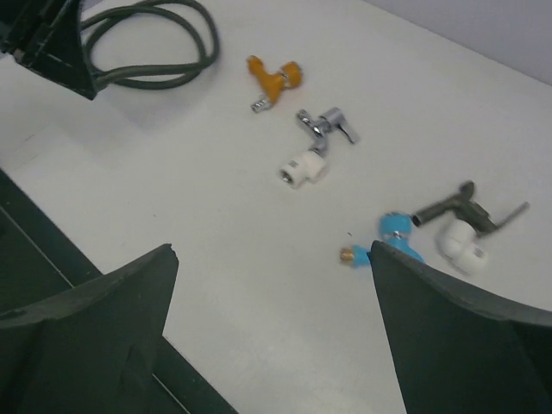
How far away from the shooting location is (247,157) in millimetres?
511

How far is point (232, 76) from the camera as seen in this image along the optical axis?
58.9 centimetres

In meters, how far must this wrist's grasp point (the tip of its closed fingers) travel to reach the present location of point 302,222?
0.314

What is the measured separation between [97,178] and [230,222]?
21.5 cm

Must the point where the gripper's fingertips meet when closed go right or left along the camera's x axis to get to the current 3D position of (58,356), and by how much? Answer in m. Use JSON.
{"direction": "left", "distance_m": 0.045}

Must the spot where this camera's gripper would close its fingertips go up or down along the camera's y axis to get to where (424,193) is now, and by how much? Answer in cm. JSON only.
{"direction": "up", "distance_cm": 4.3}

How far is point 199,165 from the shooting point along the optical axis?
506 millimetres

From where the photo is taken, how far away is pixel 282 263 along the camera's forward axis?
43.6cm

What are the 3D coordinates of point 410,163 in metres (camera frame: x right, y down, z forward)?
(0.202, -0.072, 0.505)

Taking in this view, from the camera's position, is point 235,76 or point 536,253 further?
point 235,76

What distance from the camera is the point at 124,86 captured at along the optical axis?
58.1cm

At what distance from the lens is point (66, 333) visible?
0.073 metres

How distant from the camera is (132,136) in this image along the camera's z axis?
532 mm

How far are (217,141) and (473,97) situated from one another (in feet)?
1.425

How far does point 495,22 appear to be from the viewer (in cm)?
56.7

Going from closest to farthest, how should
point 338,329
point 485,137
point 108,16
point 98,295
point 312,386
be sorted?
point 98,295
point 312,386
point 338,329
point 485,137
point 108,16

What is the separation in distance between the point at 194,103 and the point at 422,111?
1.239 ft

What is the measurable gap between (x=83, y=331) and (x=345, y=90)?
570 mm

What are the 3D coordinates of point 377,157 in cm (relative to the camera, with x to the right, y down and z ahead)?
(15.2, -8.2, 51.0)

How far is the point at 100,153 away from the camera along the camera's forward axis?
1.699 ft

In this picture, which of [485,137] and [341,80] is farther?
[341,80]

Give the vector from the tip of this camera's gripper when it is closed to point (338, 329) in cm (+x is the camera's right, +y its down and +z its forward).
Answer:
(7.4, 12.3, 24.9)

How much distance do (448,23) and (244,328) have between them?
640 mm

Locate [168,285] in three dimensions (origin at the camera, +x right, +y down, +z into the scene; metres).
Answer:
(-0.045, 0.031, 0.139)

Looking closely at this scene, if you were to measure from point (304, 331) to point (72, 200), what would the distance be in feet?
1.223

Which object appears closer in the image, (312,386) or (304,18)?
(312,386)

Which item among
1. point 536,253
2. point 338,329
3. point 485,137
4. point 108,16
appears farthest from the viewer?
point 108,16
